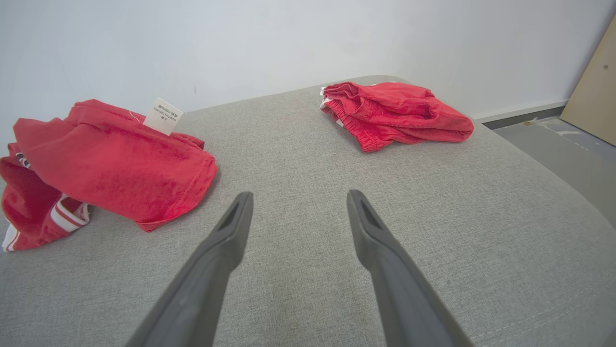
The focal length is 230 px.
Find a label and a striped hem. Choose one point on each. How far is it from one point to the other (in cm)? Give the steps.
Label: at (164, 115), depth ~ 23.1 cm
Striped hem: at (68, 216), depth ~ 23.0 cm
Difference in the image plane ~ 14.3 cm
Depth difference = 23.1 - 23.0 = 0.1 cm
Total distance = sqrt(difference in the image plane**2 + depth difference**2) = sqrt(14.3**2 + 0.1**2) = 14.3 cm
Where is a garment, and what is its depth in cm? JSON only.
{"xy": [110, 163], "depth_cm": 20.7}
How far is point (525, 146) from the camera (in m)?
0.740
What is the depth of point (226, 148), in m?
0.314
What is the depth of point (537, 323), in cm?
15.2
